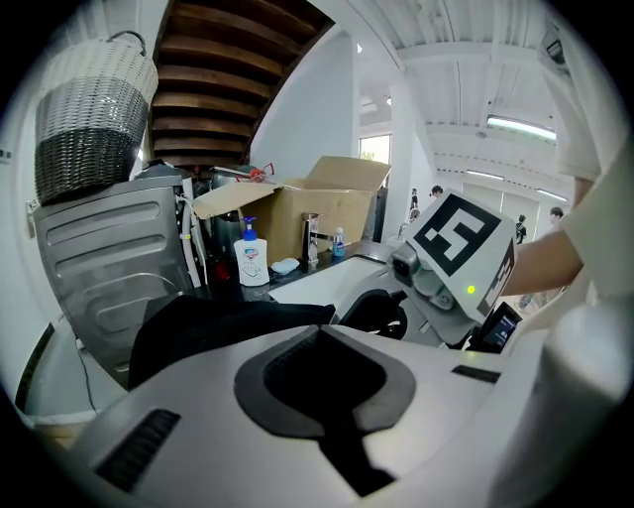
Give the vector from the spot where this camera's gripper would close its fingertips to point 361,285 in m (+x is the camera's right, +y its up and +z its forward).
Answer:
(0.042, 0.016, 0.059)

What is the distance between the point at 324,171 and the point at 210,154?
1700 mm

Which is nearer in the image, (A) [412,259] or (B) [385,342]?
(B) [385,342]

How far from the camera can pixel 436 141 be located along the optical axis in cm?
254.2

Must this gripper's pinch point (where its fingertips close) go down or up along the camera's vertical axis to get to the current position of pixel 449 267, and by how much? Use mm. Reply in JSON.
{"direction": "up", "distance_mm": 44}

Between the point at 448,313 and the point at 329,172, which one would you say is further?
the point at 329,172

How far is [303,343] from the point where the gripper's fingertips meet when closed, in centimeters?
3.1

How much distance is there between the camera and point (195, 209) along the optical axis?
37.8 centimetres

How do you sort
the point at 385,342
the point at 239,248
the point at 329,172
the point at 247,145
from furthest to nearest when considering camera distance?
the point at 247,145 > the point at 329,172 > the point at 239,248 > the point at 385,342

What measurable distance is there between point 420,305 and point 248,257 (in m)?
0.333

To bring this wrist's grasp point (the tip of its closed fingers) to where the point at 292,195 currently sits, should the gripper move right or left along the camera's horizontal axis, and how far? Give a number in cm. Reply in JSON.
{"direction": "left", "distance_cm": 8.7}

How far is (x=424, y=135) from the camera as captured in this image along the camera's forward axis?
2.158 meters

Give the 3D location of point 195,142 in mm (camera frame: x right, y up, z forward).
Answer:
(-1430, 1300, 1208)

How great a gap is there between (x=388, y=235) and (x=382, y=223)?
19.3cm

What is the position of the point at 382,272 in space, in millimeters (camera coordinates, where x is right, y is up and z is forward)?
(72, -21, 159)

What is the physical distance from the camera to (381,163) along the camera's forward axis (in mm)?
815

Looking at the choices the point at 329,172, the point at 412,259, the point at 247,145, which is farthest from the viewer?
the point at 247,145

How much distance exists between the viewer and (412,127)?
1.184 metres

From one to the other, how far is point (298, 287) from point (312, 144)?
124.7 centimetres

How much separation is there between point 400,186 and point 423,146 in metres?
2.592

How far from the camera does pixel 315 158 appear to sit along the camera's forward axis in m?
1.136

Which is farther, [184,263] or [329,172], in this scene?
[329,172]

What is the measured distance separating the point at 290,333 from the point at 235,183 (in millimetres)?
738

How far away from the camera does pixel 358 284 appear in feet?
0.567

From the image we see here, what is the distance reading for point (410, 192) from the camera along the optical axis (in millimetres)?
1465

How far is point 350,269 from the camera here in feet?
1.985

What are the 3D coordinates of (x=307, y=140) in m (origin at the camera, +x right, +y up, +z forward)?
(-0.094, 1.002, 1.138)
